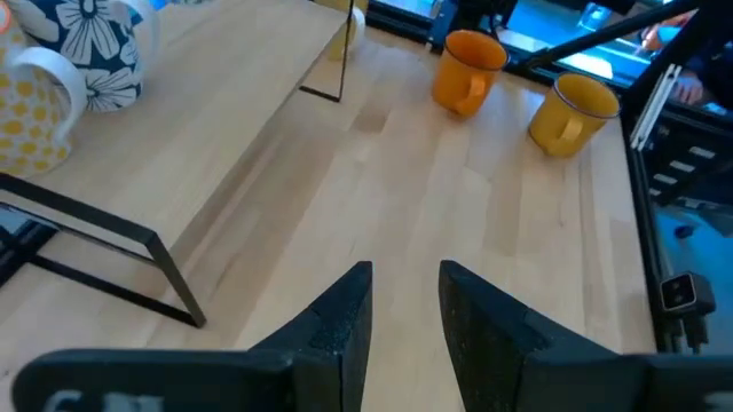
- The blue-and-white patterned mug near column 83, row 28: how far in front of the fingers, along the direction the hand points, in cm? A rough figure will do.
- 20cm more.
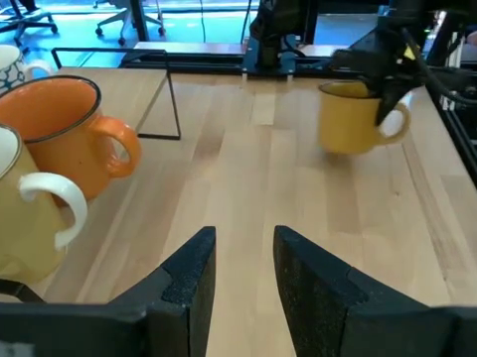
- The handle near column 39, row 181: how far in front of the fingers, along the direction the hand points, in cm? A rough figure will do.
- 11cm more.
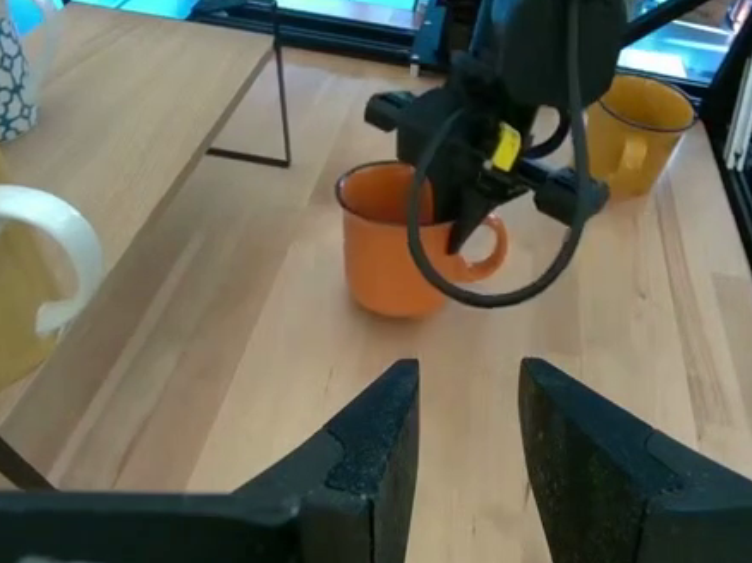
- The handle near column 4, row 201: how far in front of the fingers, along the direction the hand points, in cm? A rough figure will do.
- 10cm more.
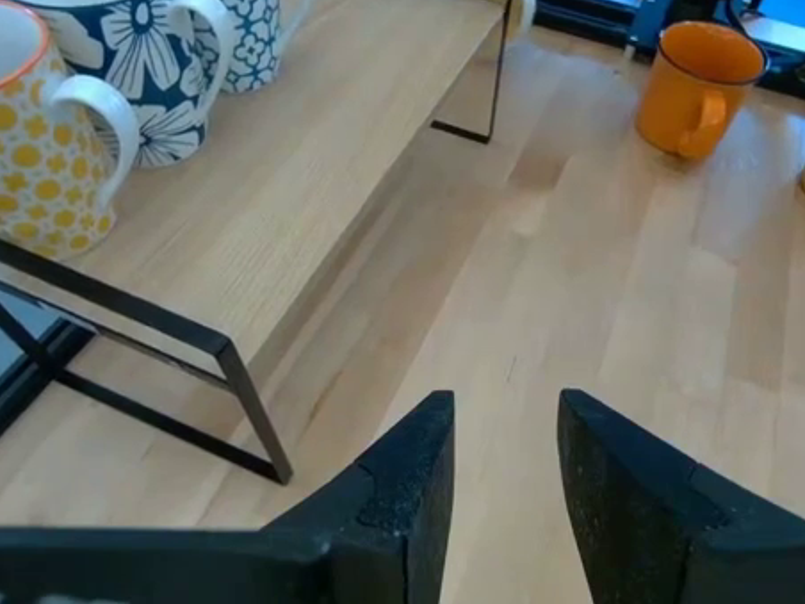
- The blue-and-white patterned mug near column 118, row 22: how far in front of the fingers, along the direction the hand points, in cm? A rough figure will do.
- 22cm more.
